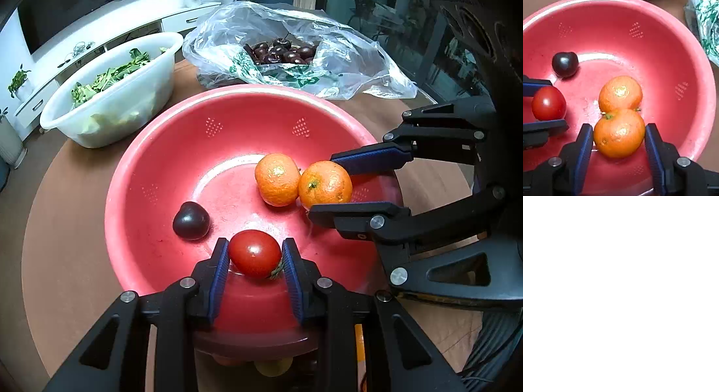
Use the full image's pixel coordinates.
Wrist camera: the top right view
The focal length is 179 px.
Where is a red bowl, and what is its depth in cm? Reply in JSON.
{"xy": [676, 39], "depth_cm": 15.0}
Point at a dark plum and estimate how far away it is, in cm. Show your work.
Position in the image: (565, 63)
Endpoints: (565, 52), (565, 79)
Apparent size = 79 − 52 = 27 px
Real size ≈ 2.8 cm
Depth = focal length × real size / apparent size = 179 × 2.8 / 27 = 18.6 cm
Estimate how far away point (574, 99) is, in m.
0.18
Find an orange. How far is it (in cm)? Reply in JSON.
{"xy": [619, 133], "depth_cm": 10.8}
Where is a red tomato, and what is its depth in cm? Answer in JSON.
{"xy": [548, 103], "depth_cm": 12.9}
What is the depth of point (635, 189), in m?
0.09
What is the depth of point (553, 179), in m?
0.07
